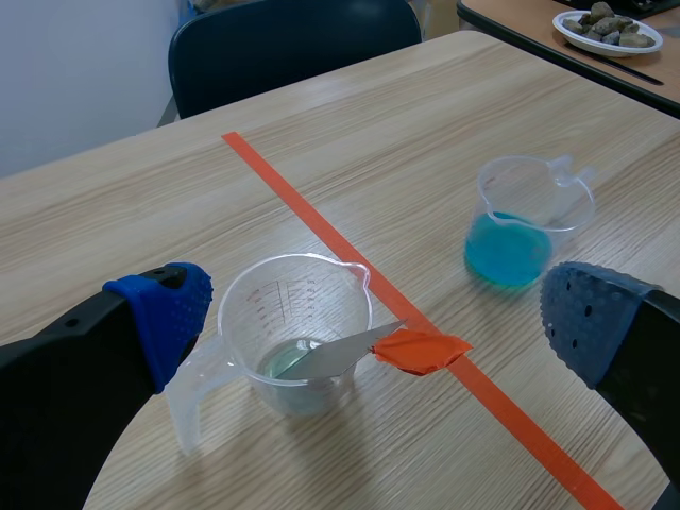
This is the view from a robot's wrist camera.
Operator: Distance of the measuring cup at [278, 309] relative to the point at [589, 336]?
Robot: Approximately 24.1cm.
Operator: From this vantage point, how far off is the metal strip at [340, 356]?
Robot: Approximately 23.1cm.
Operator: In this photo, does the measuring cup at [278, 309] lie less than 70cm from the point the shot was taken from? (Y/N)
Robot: Y.
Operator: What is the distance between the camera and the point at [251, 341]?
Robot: Approximately 30.6cm.
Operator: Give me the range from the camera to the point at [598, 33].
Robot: Approximately 73.1cm.
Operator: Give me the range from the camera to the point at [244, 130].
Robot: Approximately 52.5cm.
